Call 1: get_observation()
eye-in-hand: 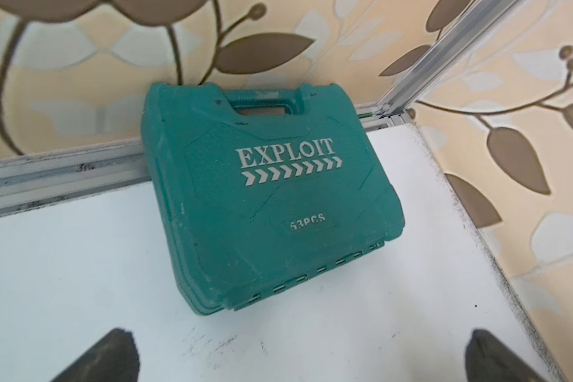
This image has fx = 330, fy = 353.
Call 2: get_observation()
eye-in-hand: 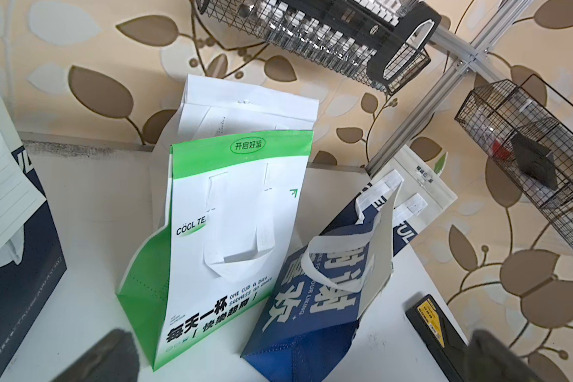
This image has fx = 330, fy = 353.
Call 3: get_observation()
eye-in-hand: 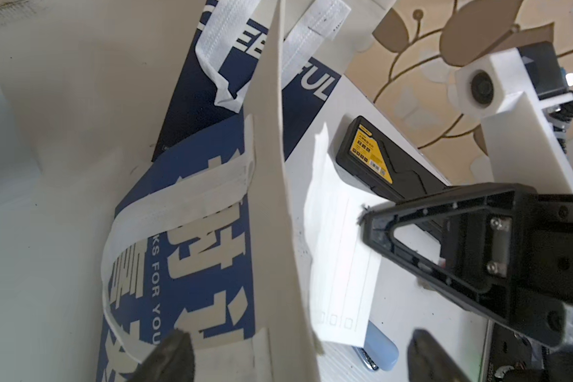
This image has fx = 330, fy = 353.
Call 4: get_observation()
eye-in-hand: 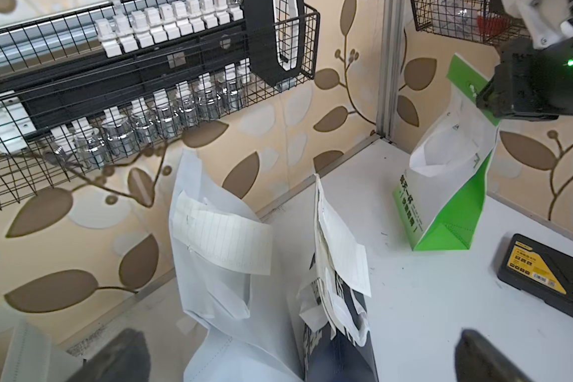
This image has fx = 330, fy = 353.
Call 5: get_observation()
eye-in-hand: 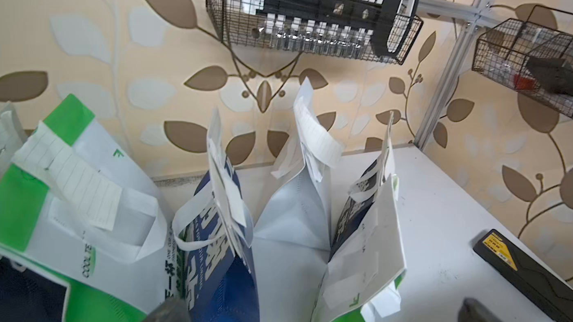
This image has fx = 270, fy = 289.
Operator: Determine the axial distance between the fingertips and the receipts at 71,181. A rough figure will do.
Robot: 18 centimetres
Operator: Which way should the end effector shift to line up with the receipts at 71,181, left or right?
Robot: left
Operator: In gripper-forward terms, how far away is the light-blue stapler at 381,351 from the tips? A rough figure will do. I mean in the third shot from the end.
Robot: 17 centimetres
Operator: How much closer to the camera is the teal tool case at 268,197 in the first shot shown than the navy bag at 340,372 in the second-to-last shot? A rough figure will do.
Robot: 10 centimetres
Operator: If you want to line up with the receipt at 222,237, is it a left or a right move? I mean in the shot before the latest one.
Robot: left
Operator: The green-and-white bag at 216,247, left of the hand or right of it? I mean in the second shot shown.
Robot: left
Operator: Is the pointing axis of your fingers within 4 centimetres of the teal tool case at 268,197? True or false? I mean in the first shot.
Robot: false
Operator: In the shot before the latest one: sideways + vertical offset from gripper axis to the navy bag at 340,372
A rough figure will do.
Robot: right 5 centimetres, down 30 centimetres
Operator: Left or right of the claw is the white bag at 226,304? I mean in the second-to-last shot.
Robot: left
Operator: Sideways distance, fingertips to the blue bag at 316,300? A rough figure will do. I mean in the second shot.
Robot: right 2 centimetres
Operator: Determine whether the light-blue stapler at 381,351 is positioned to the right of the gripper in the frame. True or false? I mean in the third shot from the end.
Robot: true
